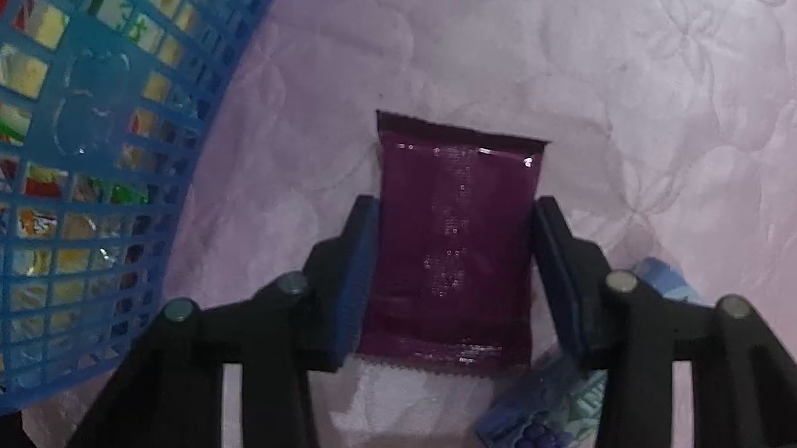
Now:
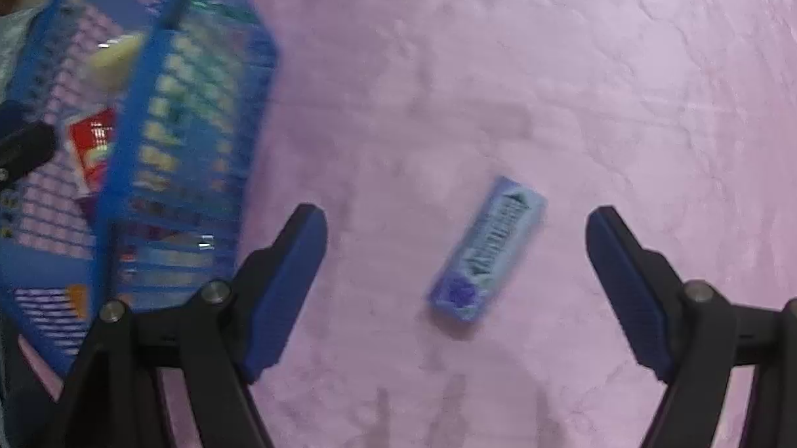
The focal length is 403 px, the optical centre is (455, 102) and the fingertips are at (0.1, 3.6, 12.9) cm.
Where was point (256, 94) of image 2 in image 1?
[249, 1]
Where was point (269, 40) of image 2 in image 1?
out of view
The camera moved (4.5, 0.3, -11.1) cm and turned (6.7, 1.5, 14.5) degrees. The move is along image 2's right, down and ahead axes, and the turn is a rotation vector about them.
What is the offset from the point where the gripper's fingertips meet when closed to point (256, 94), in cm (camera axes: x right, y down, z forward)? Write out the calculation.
Match in image 1: (249, 1)
Lens distortion: noticeable, but triangulation still works here
Corrected for the turn = (249, 1) rotated by (-6.7, -1.5, -14.5) degrees = (226, 104)
Shift in x = 226 - 256 = -30 px
Pixels from centre = 226 - 455 = -229 px
Depth = (focal length × move right - pixels from centre × move ahead) / shift = (403 × 4.5 - (-229) × (-11.1)) / (-30) = (1813.5 - 2541.9) / (-30) = -728.4 / (-30) = 24.3 cm
Right of the camera ≈ -13.2 cm
Down from the camera ≈ -0.5 cm
From the fingertips = (right, down, depth) - fingertips = (-13.2, -0.5, 24.3) - (0.1, 3.6, 12.9) = (-13.3, -4.1, 11.4) cm
Between the fingers? no
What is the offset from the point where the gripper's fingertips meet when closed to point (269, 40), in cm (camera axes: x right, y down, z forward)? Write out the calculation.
Match in image 1: out of view, so can't triangulate
Depth ≈ 26.0 cm
Right of the camera ≈ -13.2 cm
Down from the camera ≈ -4.4 cm
From the fingertips = (right, down, depth) - fingertips = (-13.2, -4.4, 26.0) - (0.1, 3.6, 12.9) = (-13.3, -8.0, 13.1) cm
Between the fingers? no
